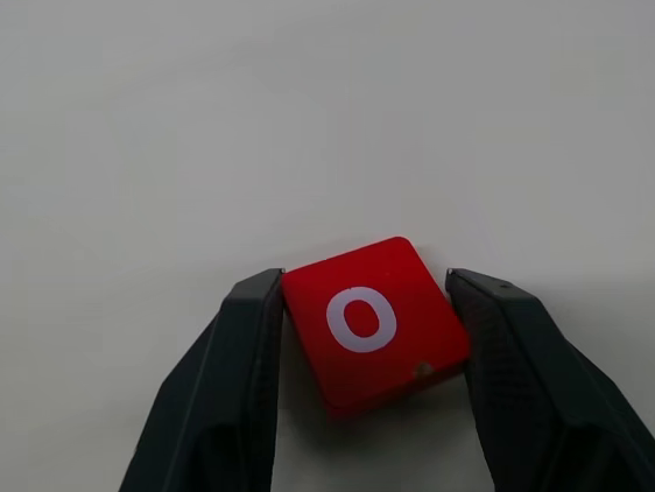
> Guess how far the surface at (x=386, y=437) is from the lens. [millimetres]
about 94 mm
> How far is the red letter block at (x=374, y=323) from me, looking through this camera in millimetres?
about 94 mm
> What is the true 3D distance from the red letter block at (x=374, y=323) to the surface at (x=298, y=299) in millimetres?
about 17 mm
